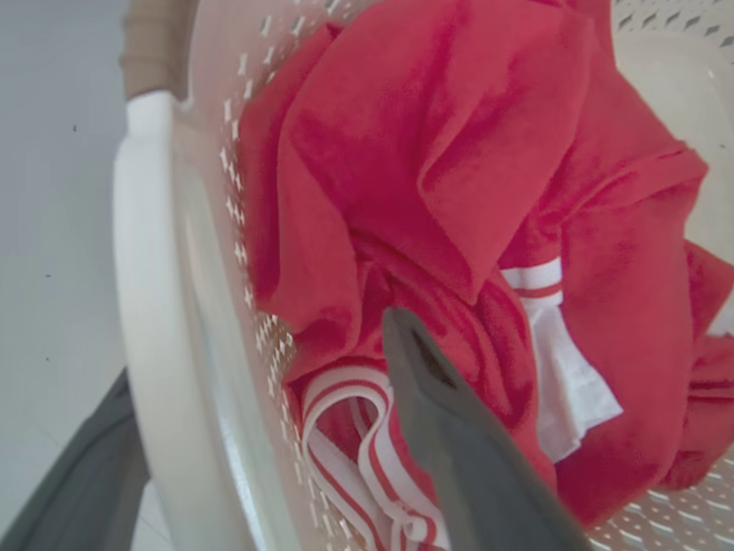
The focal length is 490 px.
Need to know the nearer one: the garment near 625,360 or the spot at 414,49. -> the spot at 414,49
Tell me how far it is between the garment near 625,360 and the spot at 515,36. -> ~4.1 inches
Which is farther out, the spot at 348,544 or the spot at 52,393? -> the spot at 52,393
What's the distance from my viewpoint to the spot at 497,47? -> ~5.3 inches
